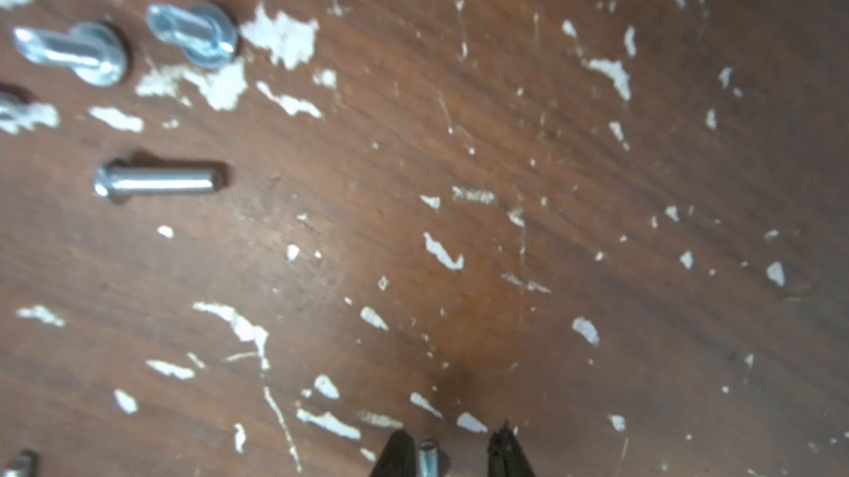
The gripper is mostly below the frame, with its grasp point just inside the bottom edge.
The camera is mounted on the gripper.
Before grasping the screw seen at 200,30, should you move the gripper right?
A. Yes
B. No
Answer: B.
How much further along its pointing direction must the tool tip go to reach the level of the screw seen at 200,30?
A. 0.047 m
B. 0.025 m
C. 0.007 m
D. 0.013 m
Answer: B.
